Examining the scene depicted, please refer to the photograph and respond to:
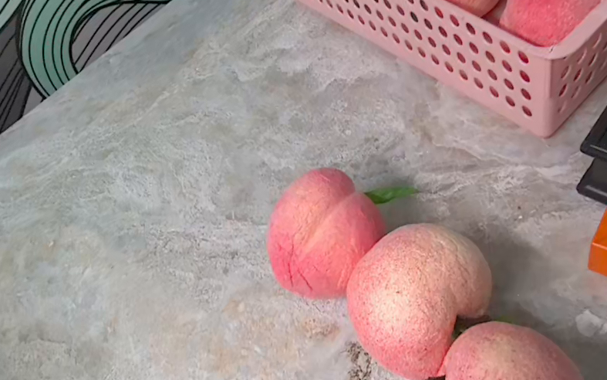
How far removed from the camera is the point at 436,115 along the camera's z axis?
1.312ft

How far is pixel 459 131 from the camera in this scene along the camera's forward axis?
0.38 metres

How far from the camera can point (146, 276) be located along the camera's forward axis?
1.384ft

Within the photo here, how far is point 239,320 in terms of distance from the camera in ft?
1.19

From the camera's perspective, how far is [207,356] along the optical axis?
0.36 meters

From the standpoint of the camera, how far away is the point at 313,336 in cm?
33.5

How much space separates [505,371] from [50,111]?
54.9 cm

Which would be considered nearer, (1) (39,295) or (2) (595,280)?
(2) (595,280)

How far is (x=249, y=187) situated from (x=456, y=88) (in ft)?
0.59

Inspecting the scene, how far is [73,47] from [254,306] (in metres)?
0.44

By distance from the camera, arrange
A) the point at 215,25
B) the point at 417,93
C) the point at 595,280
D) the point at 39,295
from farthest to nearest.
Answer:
the point at 215,25 → the point at 39,295 → the point at 417,93 → the point at 595,280

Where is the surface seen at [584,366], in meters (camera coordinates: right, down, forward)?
(0.153, 0.089, 0.258)

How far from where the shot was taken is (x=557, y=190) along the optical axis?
12.83 inches

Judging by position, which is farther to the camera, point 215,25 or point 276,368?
point 215,25

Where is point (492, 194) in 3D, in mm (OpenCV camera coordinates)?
(131, 3, 343)

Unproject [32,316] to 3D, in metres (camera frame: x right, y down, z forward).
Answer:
(-0.216, 0.098, 0.444)

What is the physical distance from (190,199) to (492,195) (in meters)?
0.25

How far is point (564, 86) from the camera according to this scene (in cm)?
32.4

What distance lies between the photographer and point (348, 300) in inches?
11.06

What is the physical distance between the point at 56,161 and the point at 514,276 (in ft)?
1.48

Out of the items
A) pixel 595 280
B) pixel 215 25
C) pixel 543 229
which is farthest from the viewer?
pixel 215 25

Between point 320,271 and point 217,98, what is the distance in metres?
0.26
